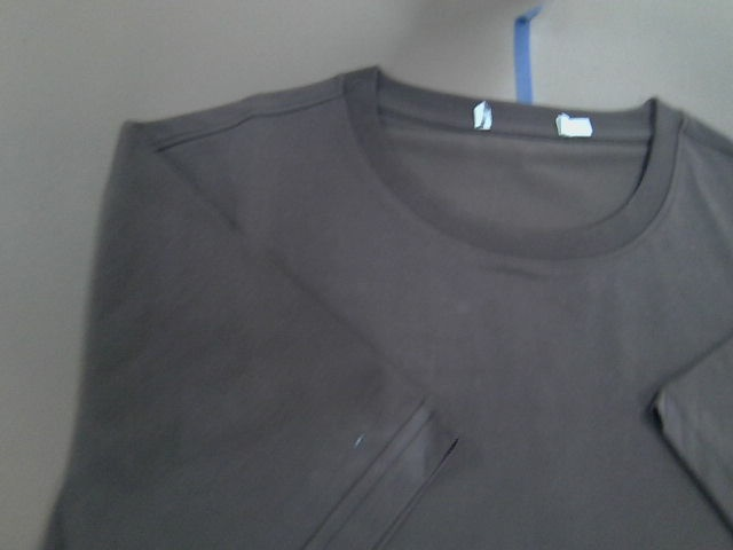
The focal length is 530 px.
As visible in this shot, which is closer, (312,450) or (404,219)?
(312,450)

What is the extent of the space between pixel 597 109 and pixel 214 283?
0.242 m

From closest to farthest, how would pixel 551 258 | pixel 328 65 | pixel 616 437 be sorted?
pixel 616 437
pixel 551 258
pixel 328 65

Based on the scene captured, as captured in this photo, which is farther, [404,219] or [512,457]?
[404,219]

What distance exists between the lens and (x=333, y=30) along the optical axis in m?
0.313

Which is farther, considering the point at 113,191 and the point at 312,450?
the point at 113,191

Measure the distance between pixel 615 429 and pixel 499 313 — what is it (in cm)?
7.7

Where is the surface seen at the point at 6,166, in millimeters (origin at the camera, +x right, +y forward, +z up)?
(-177, 261, 55)

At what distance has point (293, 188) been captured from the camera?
0.276m

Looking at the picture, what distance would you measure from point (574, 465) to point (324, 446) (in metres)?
0.116

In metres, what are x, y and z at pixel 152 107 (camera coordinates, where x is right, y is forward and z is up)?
(-0.113, 0.281, 0.090)

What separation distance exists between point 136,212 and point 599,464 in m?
0.251

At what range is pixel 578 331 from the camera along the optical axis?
0.269m

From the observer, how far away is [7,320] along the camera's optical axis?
0.238m

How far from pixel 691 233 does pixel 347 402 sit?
21.4cm

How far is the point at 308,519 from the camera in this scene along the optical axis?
22.5cm

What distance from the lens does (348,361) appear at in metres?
0.249

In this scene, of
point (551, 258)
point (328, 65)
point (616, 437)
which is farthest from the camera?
point (328, 65)

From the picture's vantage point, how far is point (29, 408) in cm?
22.7

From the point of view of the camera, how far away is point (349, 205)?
10.91 inches

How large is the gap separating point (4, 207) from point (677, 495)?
346 mm

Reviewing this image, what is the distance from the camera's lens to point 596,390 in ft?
0.852

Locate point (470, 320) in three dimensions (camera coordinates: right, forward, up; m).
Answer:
(0.051, 0.264, -0.021)
